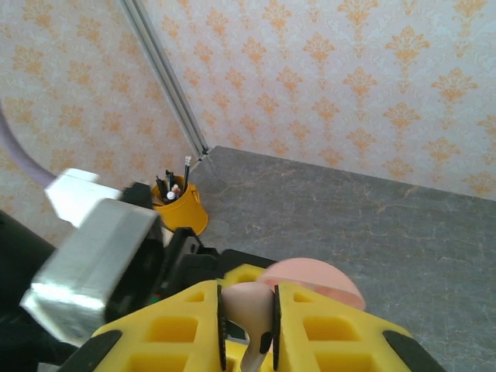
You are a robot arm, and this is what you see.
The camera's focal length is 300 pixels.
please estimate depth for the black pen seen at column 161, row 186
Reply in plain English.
The black pen seen at column 161, row 186 sits about 654 mm away.
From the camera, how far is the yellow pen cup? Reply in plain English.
Close to 635 mm.
